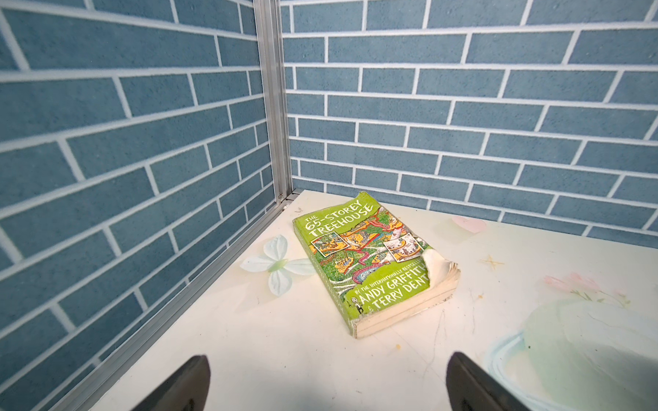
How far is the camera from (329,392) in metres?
0.198

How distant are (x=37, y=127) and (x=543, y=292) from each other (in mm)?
523

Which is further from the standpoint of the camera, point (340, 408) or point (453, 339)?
point (453, 339)

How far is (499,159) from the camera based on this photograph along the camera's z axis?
1.344 feet

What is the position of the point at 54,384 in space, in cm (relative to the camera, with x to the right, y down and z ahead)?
(-26.5, 16.1, 22.5)

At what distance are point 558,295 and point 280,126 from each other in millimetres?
487

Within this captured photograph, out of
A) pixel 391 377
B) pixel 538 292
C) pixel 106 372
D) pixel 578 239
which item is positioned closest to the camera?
pixel 391 377

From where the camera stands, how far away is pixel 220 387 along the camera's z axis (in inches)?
7.86

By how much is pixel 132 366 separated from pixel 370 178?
42.8cm

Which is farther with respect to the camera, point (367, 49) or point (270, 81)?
point (270, 81)

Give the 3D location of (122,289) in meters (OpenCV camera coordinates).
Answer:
(-0.236, 0.089, 0.273)

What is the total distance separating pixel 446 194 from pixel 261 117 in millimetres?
371

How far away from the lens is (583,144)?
1.214 ft

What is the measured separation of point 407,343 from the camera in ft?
0.771

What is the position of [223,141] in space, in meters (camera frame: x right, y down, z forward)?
(-0.166, -0.092, 0.389)

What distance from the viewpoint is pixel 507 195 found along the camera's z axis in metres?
0.428

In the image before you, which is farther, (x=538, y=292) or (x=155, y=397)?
(x=538, y=292)

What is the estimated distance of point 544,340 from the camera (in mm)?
240

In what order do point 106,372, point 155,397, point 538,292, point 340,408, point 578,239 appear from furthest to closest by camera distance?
1. point 578,239
2. point 538,292
3. point 106,372
4. point 340,408
5. point 155,397

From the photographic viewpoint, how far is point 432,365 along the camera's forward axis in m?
0.218

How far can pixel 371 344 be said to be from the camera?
0.234m

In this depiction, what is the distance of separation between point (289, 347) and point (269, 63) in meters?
0.424

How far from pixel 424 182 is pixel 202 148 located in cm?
37.8
